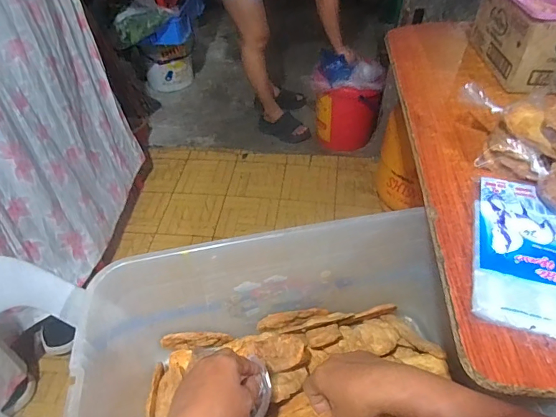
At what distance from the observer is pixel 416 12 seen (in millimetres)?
1300

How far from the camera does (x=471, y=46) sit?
79.9 cm

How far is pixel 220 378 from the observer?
0.375m

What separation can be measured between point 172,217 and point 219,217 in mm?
169

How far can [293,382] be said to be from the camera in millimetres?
525

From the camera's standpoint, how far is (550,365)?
0.352 metres

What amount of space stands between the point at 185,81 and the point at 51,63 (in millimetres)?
1178

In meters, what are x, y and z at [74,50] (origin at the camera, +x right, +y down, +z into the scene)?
(-0.557, -0.432, 1.108)

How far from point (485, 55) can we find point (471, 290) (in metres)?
0.531

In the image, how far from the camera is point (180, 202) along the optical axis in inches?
58.58

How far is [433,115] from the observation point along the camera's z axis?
631 millimetres

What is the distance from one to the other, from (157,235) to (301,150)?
747 millimetres

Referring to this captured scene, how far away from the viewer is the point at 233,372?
0.384 m

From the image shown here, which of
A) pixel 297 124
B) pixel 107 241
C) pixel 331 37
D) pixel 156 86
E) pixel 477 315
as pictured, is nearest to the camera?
pixel 477 315

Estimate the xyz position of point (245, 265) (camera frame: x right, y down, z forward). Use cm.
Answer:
(-4.5, 7.7, 54.6)

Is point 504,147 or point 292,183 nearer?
point 504,147

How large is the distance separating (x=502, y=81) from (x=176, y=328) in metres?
0.667

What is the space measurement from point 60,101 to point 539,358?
1127mm

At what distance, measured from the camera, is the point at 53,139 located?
3.419 ft

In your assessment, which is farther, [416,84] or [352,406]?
[416,84]

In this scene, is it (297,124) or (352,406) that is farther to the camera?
(297,124)

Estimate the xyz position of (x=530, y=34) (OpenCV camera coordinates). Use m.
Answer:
(0.377, -0.259, 0.606)

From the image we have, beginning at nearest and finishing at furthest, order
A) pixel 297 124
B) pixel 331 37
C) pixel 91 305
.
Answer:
pixel 91 305, pixel 331 37, pixel 297 124
